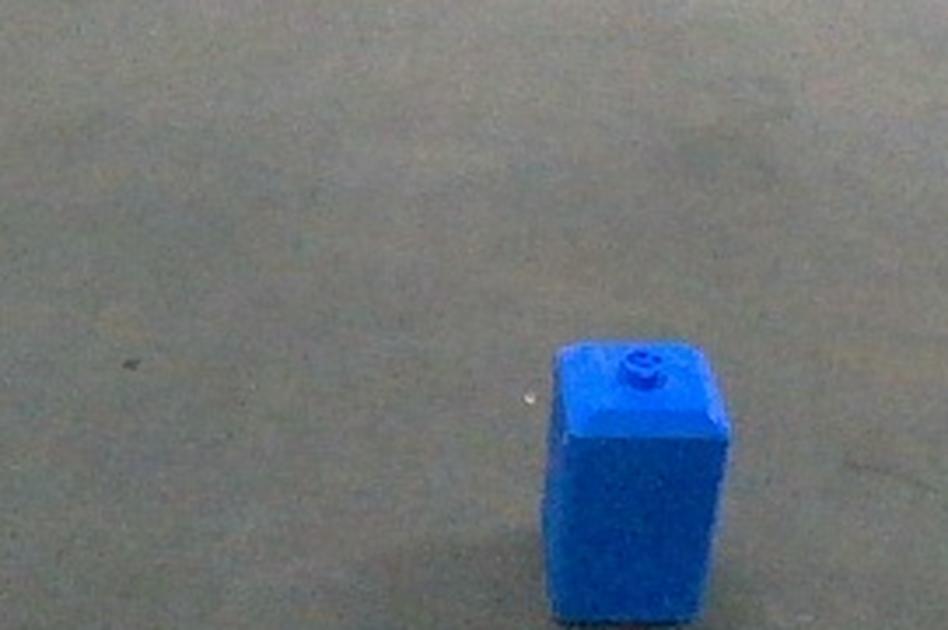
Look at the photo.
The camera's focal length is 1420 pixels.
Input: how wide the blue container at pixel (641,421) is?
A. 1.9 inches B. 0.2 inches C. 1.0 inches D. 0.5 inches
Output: A
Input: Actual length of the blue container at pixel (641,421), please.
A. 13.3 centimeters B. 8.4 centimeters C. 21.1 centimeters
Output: B
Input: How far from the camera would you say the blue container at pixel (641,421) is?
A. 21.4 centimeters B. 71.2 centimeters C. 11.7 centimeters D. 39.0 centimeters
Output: D
